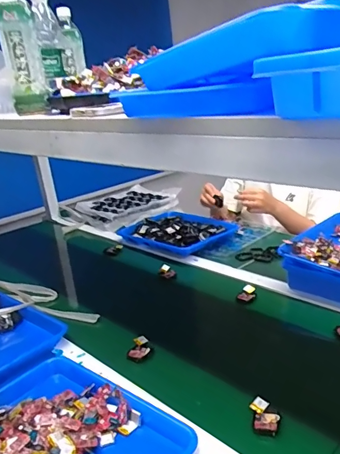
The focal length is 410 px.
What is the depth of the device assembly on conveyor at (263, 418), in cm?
58.7
